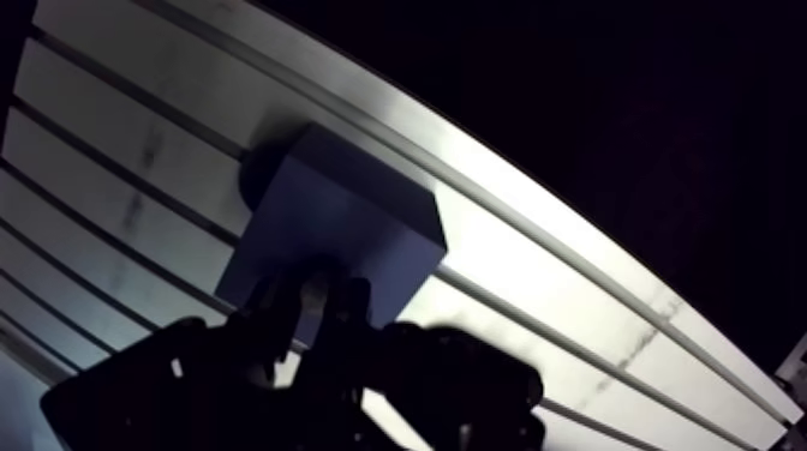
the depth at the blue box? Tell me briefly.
The camera is 17.4 centimeters from the blue box.
